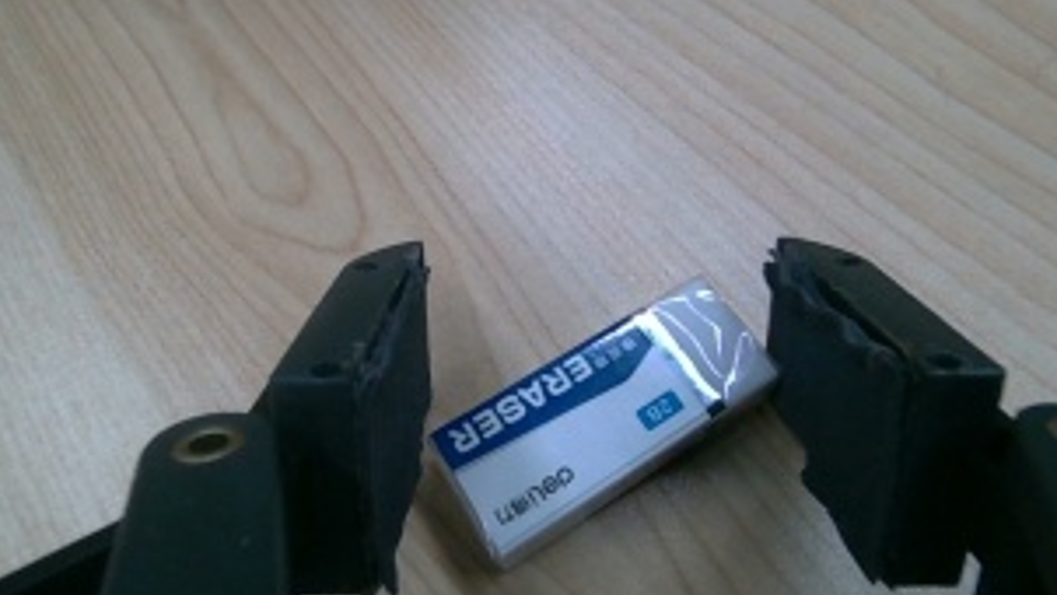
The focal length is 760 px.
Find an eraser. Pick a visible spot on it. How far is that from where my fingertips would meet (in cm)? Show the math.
Where the fingertips would meet: pixel (597, 288), depth ≈ 11.2 cm
Eraser: pixel (603, 414), depth ≈ 8.5 cm
Forward = object depth - fingertip depth = 8.5 - 11.2 = -2.7 cm
Right of the fingertips ≈ -0.1 cm
Down from the fingertips ≈ 1.3 cm
Total distance = √(forward² + right² + down²) = √((-2.7)² + (-0.1)² + 1.3²) = 3.0 cm
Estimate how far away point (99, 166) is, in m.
0.13
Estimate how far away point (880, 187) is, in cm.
12.6
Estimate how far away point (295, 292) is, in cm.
11.6
